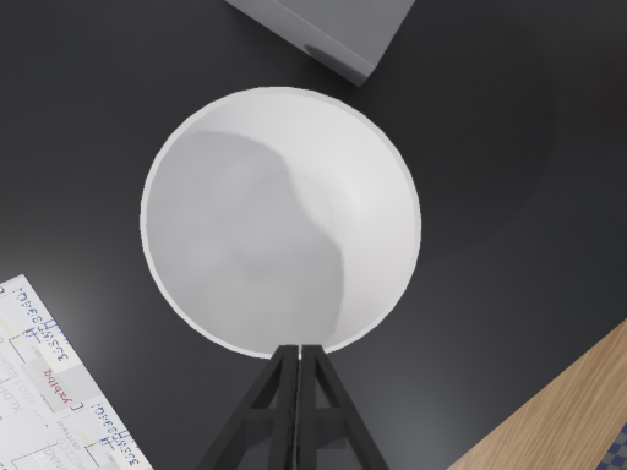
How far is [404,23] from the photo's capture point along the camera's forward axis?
205mm

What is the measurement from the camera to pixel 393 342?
0.834 ft

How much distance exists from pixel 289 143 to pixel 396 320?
13.6 cm

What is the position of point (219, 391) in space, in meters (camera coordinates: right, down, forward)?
(-0.068, 0.113, 0.266)

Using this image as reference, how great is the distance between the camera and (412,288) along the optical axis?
244mm

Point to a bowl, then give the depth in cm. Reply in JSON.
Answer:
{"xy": [281, 222], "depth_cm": 23.0}

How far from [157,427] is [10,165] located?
0.674 ft

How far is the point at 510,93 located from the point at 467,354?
0.171 meters

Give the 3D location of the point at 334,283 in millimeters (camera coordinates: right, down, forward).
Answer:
(13, 30, 230)

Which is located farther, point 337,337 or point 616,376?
point 616,376

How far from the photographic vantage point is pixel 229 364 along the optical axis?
26.0cm

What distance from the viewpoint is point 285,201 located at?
0.743 ft

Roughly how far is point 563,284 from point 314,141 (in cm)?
18.9

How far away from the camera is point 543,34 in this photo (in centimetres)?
20.5

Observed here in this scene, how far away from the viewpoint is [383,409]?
0.268m

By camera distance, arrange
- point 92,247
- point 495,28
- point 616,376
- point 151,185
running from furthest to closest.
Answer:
point 616,376 → point 92,247 → point 495,28 → point 151,185

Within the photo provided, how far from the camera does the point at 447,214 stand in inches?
9.11

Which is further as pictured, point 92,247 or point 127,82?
point 92,247
